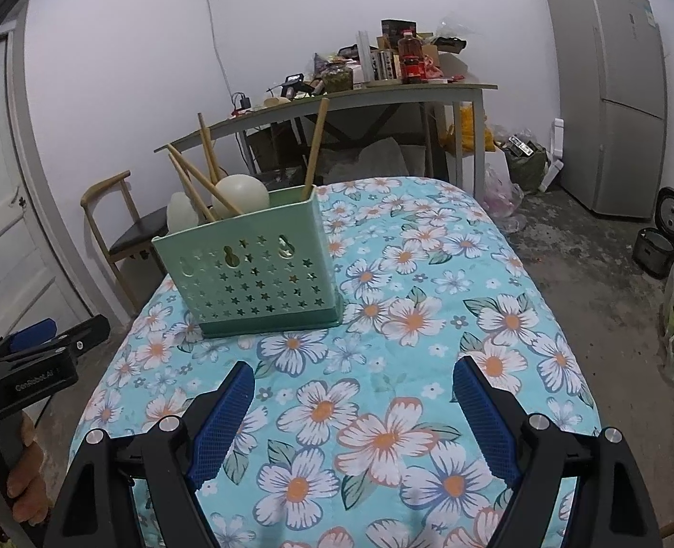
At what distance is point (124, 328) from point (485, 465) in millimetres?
1669

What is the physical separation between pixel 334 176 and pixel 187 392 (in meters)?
1.128

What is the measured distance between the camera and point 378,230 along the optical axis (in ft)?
1.489

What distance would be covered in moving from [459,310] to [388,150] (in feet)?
4.036

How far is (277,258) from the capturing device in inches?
10.92

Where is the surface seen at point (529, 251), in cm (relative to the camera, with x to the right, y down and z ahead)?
(88.7, -11.5, 114.7)

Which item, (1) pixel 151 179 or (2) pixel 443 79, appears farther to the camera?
(1) pixel 151 179

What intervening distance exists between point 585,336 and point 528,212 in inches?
37.25

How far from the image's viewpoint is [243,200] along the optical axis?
261 millimetres

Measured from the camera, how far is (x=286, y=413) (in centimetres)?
23.4

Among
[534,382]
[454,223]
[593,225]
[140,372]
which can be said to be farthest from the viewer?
[593,225]

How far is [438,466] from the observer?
17.0cm

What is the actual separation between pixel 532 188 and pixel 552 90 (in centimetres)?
84.5

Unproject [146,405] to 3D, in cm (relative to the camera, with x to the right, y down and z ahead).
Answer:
(-22.0, 14.5, 25.9)

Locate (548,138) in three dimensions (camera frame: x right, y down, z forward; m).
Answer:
(1.570, -1.052, 1.610)

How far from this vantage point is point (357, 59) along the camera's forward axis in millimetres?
1463

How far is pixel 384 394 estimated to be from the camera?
0.233 meters

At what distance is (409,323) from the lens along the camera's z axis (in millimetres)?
293

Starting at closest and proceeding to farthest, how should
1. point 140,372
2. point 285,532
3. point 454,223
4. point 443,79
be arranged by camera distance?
1. point 285,532
2. point 140,372
3. point 454,223
4. point 443,79

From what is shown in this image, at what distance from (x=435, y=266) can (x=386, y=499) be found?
0.896ft

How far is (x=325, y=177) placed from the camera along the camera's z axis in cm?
122.9

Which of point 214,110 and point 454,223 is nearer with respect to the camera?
point 454,223
